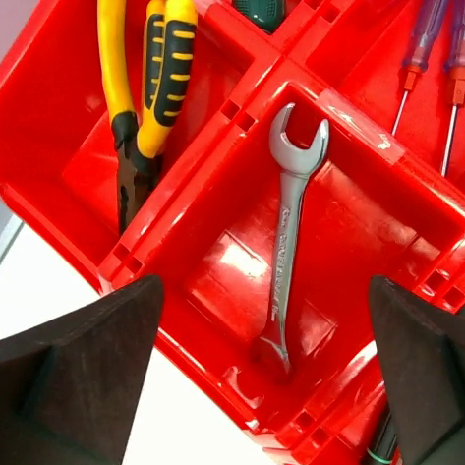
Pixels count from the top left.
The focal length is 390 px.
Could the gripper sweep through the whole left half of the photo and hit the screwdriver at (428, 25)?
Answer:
no
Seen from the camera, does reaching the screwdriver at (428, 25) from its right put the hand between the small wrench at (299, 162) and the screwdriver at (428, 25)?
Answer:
no
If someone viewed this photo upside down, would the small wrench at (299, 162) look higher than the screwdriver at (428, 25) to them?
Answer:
yes
